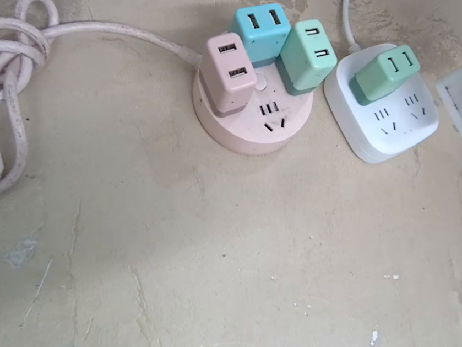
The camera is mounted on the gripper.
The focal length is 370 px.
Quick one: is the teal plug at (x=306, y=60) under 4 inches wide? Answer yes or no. yes
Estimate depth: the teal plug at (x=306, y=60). 11.0 inches
